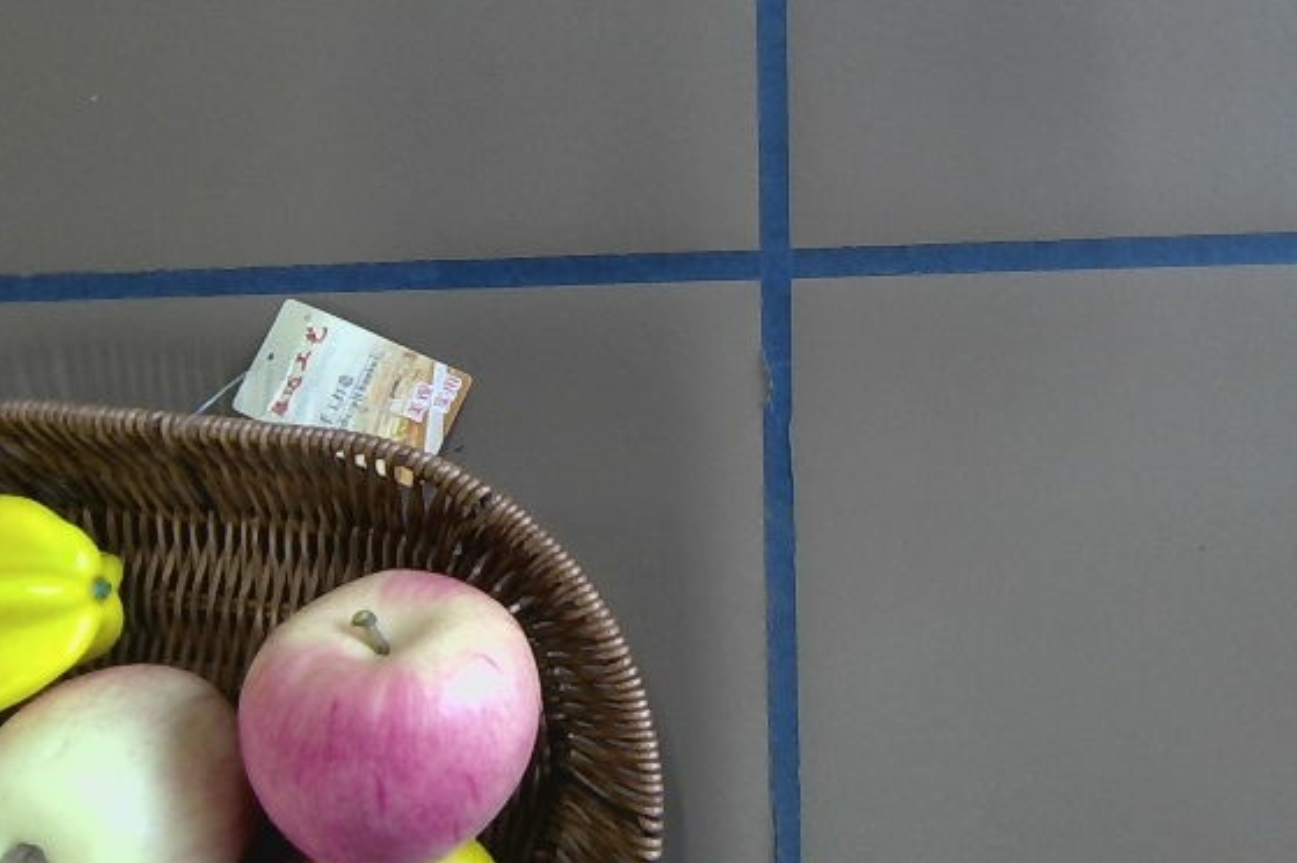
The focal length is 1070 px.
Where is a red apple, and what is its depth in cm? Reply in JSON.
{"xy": [388, 715], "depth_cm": 27.9}
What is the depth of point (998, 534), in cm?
35.2
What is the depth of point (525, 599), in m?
0.349
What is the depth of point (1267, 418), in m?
0.345
